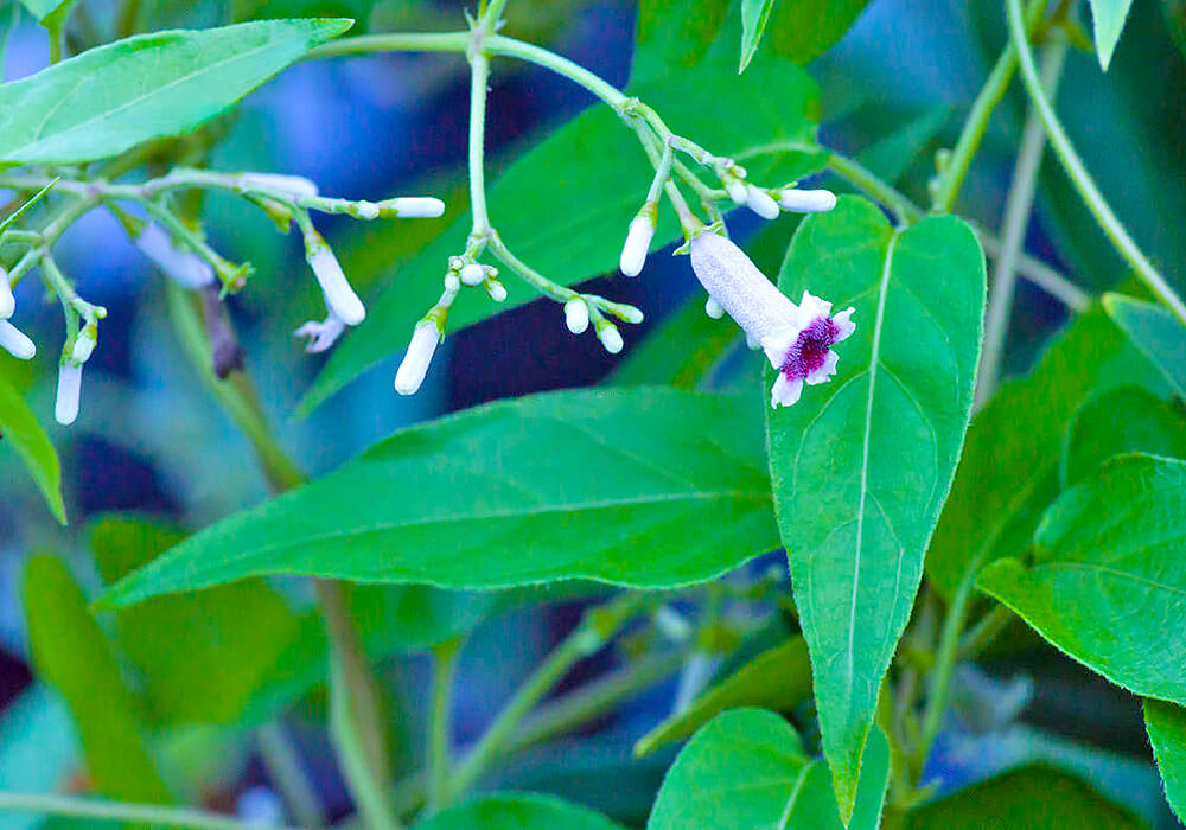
Q1. How far does the green stem near (1018, 225) lie from the point of view of this shot (cm)?
A1. The depth is 15.5 cm.

Q2. Can you tell how far the flower bud near (333, 281) is from the camera (cm)?
A2. Somewhere near 12.8 cm.

Q3. What is the depth value of the green leaf near (510, 502) (cm)?
A3. 13.2 cm or so.

